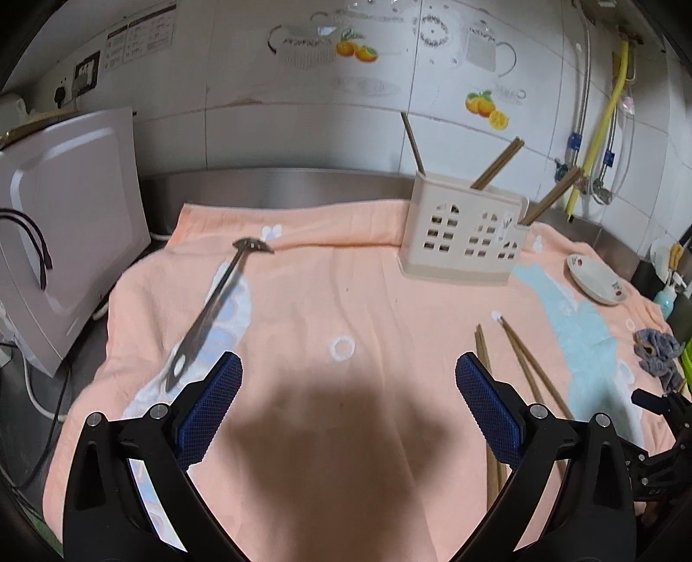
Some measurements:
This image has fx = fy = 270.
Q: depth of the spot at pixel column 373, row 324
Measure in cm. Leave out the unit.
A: 28.8
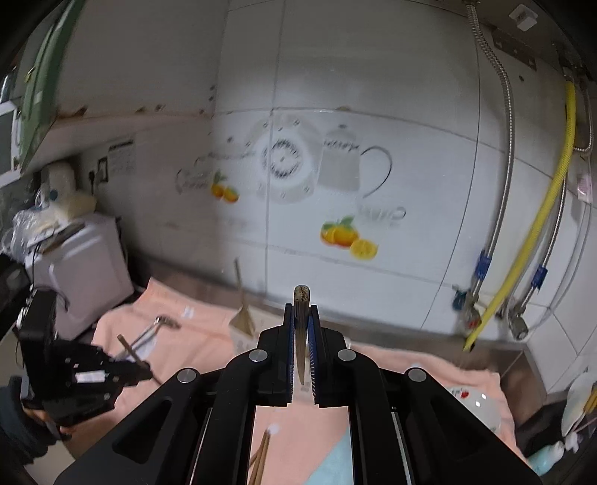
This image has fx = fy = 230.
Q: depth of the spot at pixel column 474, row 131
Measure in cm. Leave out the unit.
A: 23.0
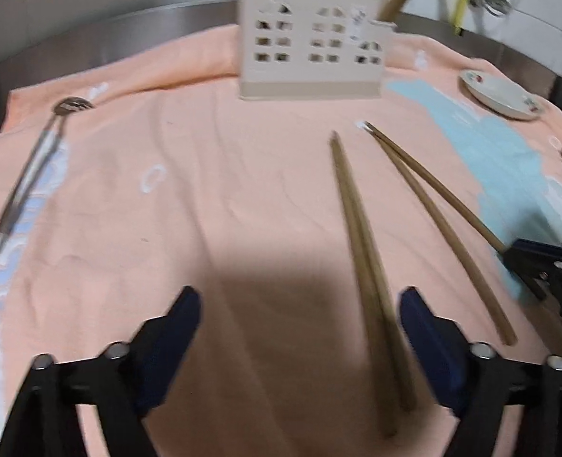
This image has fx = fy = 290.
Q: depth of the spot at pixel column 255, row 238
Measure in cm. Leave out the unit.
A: 18.4
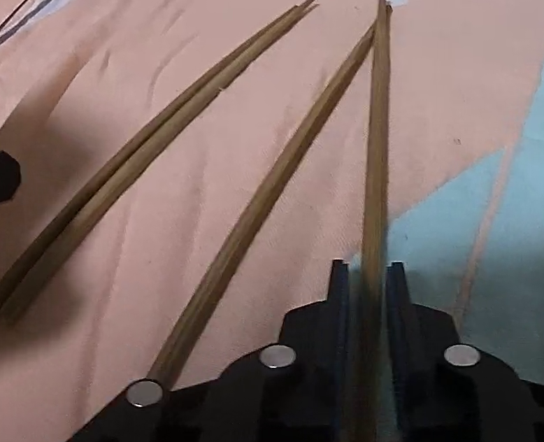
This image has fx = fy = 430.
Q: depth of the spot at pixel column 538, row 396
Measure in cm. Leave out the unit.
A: 6.8
